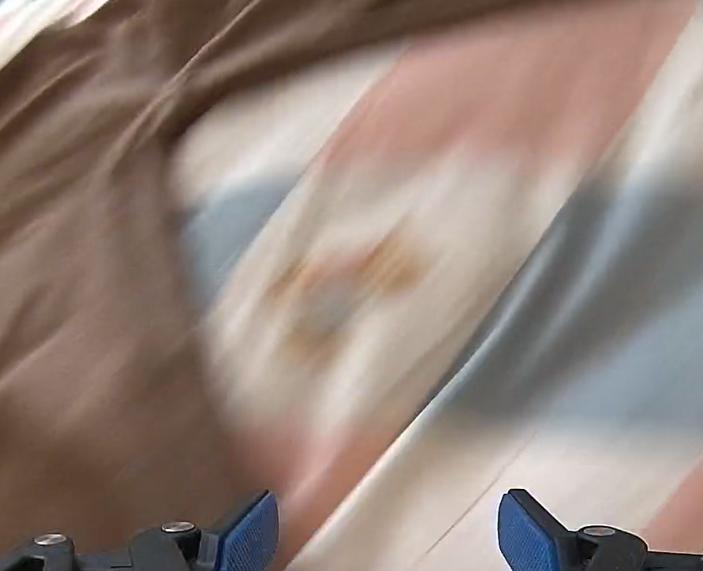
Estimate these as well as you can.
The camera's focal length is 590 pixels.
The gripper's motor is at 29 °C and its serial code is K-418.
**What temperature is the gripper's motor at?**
29 °C

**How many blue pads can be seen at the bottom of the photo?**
There are two blue pads.

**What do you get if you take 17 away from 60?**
Taking 17 away from 60 leaves 43.

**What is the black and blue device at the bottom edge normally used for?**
It is a gripper, normally used for grasping and picking things up.

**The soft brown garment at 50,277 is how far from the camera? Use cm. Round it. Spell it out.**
thirty-six centimetres

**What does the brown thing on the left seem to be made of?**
It seems to be made of soft fabric.

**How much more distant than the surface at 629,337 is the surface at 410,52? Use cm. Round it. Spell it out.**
nine centimetres

